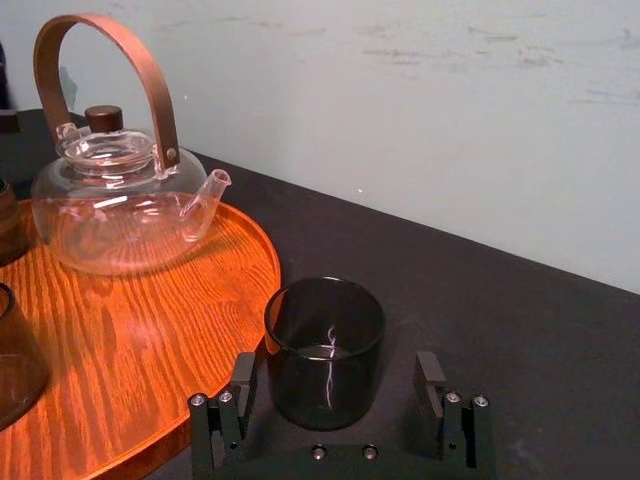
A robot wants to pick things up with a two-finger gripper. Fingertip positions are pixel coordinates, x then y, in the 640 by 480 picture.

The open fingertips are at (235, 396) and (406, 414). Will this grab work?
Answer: No

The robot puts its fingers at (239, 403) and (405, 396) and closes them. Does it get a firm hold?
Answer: No

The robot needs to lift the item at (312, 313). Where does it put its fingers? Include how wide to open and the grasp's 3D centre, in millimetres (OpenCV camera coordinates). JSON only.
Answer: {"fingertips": [[248, 348], [398, 357]], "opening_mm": 87, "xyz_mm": [0, 62, 228]}

